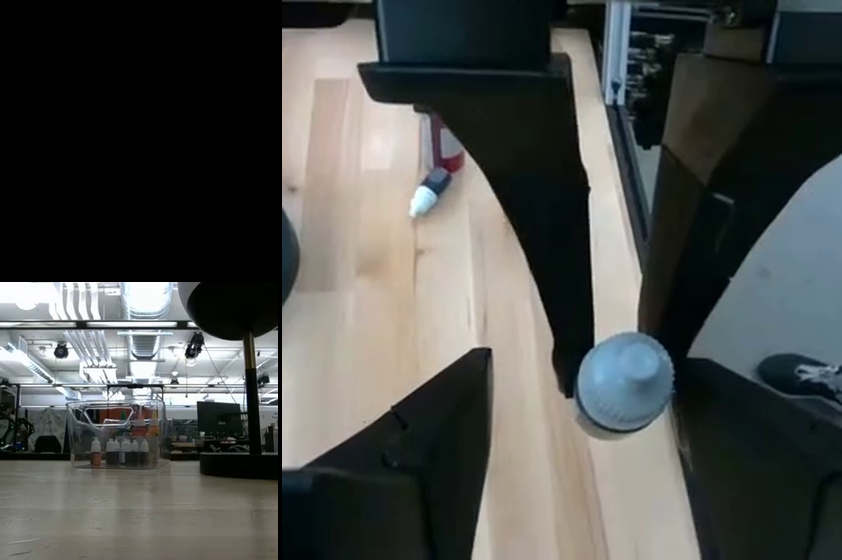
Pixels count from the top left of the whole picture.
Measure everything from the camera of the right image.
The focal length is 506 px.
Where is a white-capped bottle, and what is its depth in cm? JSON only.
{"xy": [625, 381], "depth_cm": 8.5}
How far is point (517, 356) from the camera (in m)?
0.381
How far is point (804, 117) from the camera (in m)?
0.070
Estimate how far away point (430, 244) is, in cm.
41.0
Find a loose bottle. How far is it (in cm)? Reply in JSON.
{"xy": [434, 171], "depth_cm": 41.9}
